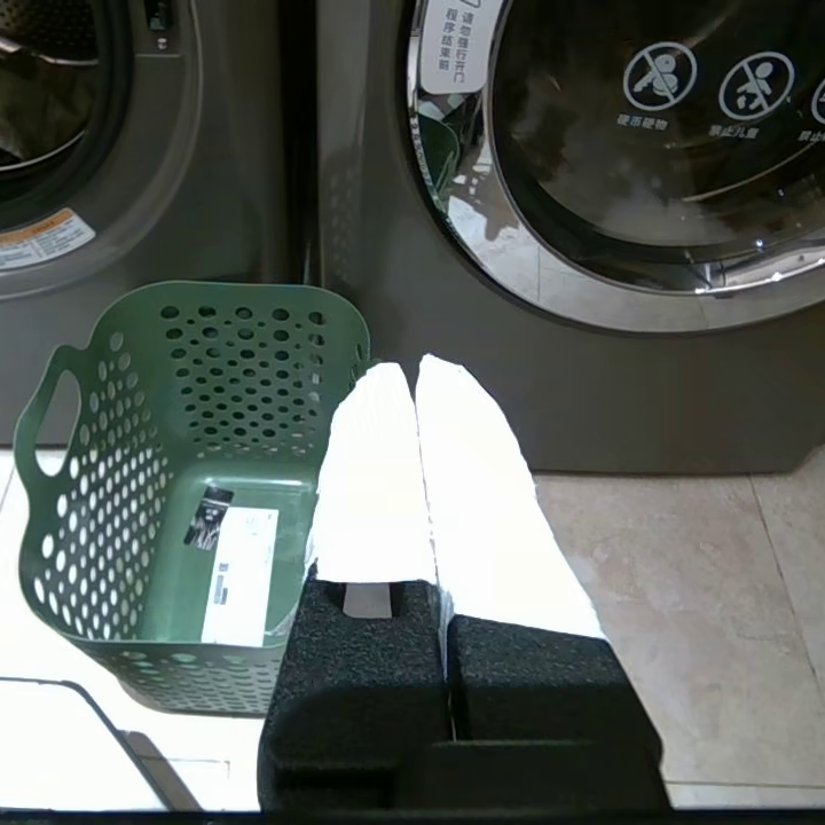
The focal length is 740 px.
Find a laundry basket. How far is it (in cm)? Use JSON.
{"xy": [164, 480], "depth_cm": 93.7}
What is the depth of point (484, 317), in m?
0.78
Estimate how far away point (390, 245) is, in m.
0.72
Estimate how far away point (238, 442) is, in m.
0.96
